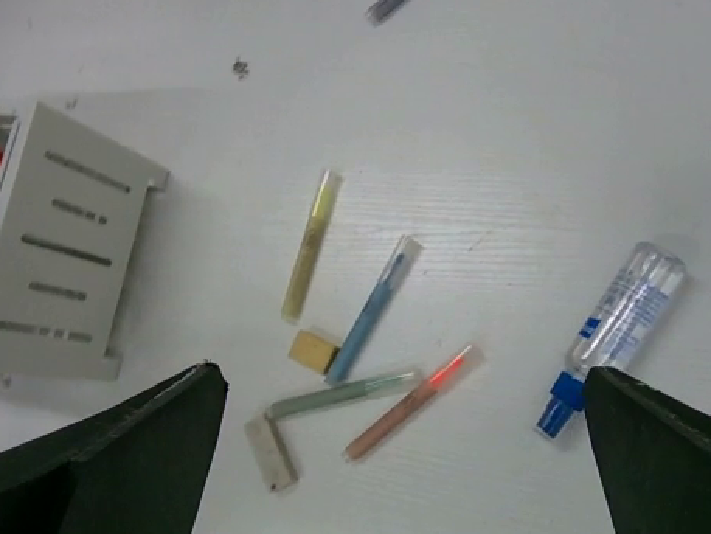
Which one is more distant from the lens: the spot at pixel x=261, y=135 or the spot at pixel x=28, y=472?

It would be the spot at pixel x=261, y=135.

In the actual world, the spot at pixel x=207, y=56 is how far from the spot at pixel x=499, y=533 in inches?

About 18.1 in, straight-line.

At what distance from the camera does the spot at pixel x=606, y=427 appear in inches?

The spot at pixel x=606, y=427 sits about 5.0 in away.

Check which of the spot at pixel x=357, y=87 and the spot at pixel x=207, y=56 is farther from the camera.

The spot at pixel x=207, y=56 sits farther back.

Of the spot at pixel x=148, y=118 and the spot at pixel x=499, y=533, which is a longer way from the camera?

The spot at pixel x=148, y=118 is further away.

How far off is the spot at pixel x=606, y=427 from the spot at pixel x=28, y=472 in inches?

Roughly 4.2 in.

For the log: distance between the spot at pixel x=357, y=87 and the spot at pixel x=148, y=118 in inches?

8.3 in

